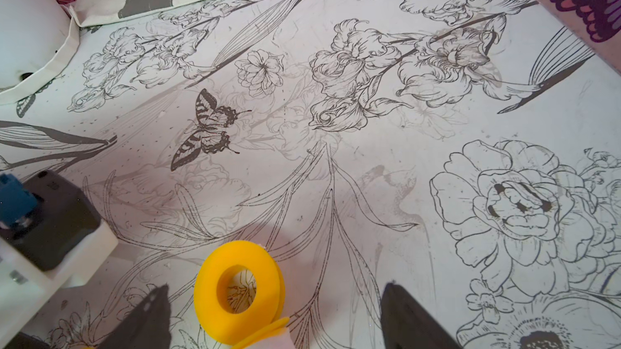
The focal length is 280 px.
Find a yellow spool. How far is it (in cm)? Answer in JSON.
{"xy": [228, 327], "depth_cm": 17.5}
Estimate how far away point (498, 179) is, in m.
0.214
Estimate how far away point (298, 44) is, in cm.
31.5
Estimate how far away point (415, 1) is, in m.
0.317
